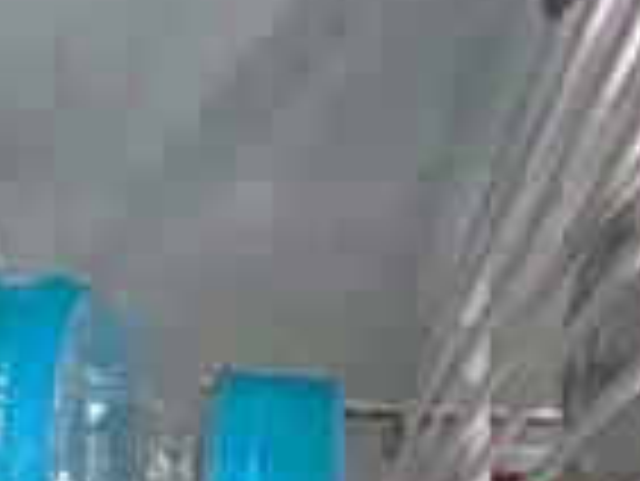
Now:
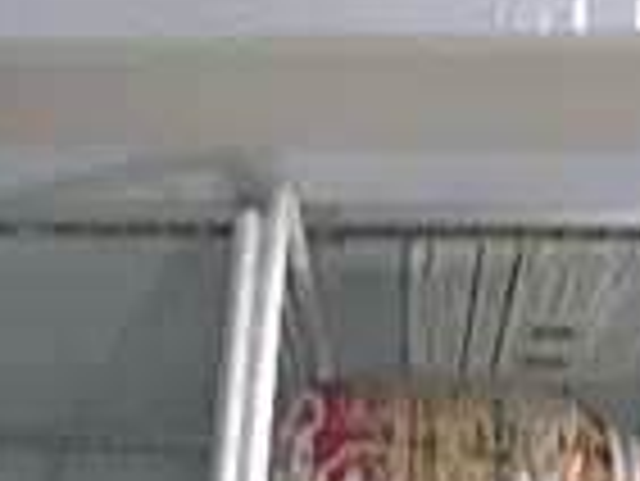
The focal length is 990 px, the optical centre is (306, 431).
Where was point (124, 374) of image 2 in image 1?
[123, 277]
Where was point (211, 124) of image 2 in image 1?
out of view
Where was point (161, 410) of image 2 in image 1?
[157, 348]
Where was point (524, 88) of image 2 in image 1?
out of view
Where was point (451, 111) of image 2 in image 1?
out of view
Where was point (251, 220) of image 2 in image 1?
out of view
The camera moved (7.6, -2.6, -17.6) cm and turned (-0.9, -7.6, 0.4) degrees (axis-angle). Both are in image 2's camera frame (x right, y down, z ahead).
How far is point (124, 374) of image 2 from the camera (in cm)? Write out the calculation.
Match in image 1: (123, 277)
Lens distortion: small
Corrected for the turn = (123, 277) rotated by (0.9, 7.6, -0.4) degrees = (255, 264)
Shift in x = 255 − 124 = 131 px
Pixels from centre = 255 − 306 = -51 px
Depth = (focal length × move right − pixels from centre × move ahead) / shift = (990 × 7.6 − (-51) × (-17.6)) / 131 = (7524 − 897.6) / 131 = 6626.4 / 131 = 50.6 cm
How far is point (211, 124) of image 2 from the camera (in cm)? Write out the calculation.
Match in image 1: out of view, so can't triangulate
Estimated depth ≈ 29.2 cm
